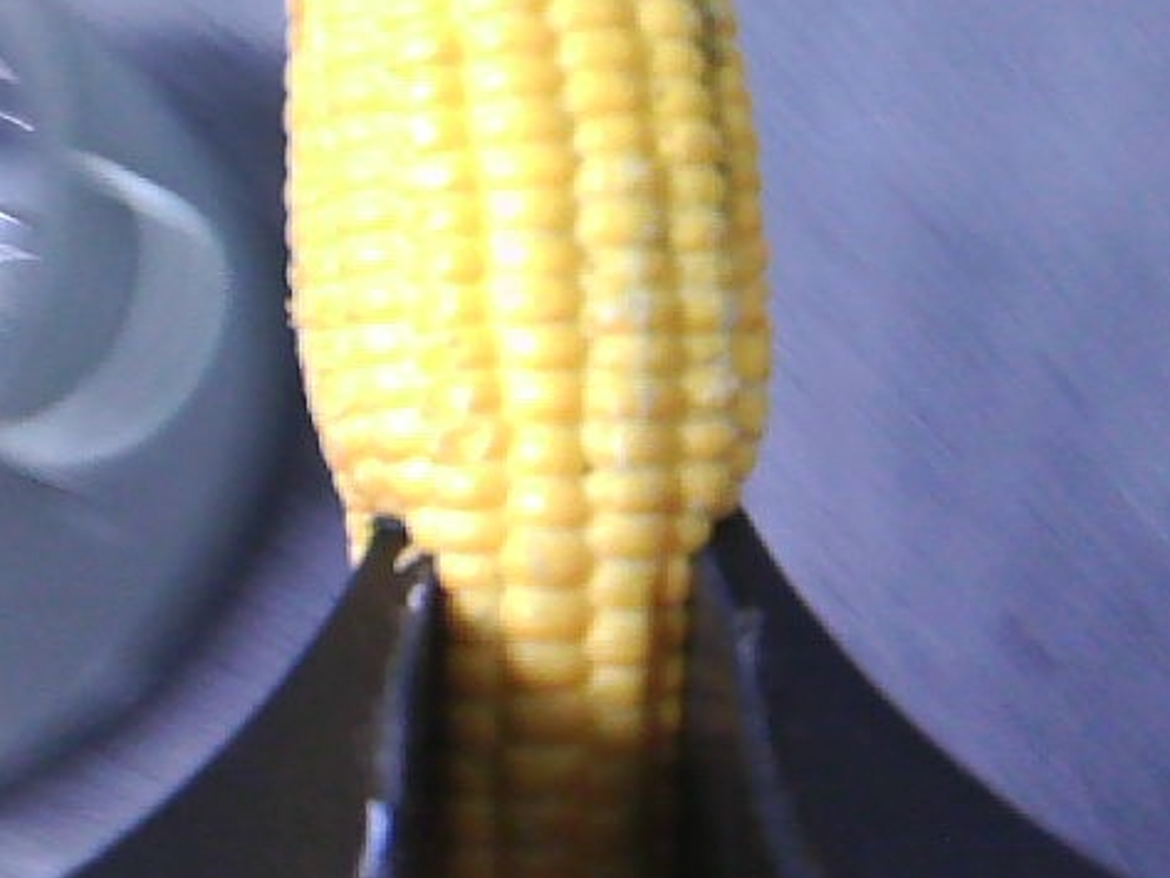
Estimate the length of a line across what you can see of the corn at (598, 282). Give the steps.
True size ~ 4.1 cm
Edge pixels: (292, 296), (764, 275)
Size in the image = sqrt((764 - 292)**2 + (296 - 275)**2) = 472 px
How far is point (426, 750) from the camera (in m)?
0.076
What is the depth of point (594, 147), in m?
0.095
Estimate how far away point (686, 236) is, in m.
0.096
